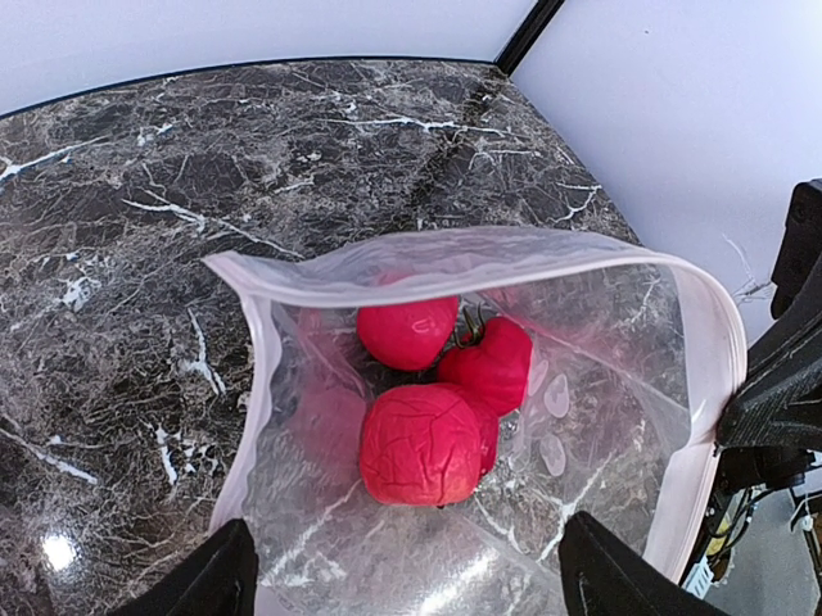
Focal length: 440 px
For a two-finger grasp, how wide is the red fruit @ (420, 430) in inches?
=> 2.3 inches
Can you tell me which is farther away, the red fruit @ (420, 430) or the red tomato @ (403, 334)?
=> The red tomato
